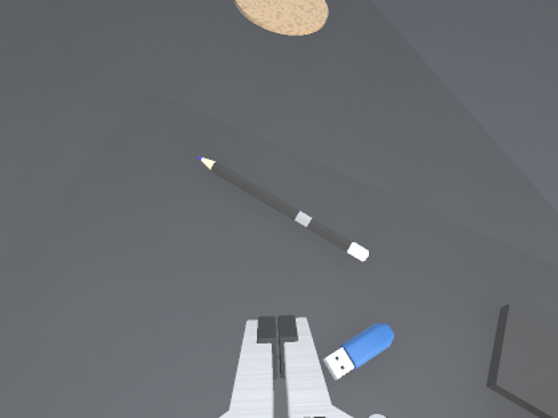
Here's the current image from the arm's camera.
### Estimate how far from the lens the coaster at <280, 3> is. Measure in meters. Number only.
0.373

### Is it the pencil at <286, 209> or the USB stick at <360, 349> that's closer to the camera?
USB stick

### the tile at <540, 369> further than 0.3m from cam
Nope.

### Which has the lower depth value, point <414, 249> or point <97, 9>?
point <414, 249>

